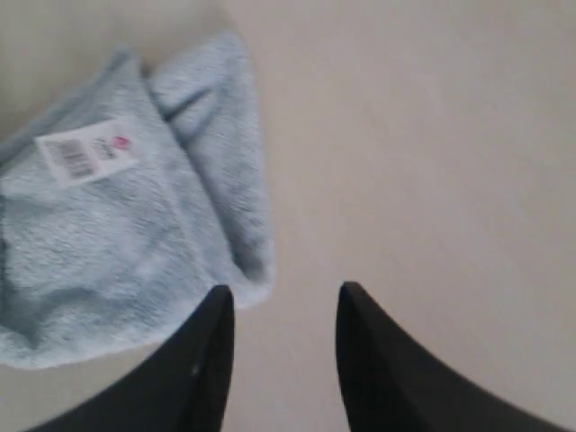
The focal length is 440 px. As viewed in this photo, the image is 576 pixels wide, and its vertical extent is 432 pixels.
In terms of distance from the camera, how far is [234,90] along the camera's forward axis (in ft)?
0.856

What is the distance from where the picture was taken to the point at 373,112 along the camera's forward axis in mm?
243

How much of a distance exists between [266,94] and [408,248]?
118 millimetres

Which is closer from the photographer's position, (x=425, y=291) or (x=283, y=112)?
(x=425, y=291)

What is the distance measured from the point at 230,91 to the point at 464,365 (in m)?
0.188

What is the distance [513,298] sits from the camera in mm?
205

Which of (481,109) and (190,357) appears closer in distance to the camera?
(190,357)

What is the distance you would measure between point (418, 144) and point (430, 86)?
0.108ft

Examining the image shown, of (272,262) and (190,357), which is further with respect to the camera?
(272,262)

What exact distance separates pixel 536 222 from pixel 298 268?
116mm

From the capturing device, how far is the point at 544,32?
230mm

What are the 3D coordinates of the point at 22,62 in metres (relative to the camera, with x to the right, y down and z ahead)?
(-0.184, -0.094, 0.313)

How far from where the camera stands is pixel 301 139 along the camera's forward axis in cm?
25.0

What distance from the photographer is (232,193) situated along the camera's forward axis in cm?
23.3

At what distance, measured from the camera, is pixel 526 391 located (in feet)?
0.638

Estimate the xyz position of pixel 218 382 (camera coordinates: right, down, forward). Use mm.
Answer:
(-15, 41, 98)

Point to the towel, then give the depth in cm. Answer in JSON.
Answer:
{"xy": [118, 226], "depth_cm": 23.0}

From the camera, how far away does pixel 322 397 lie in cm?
21.6
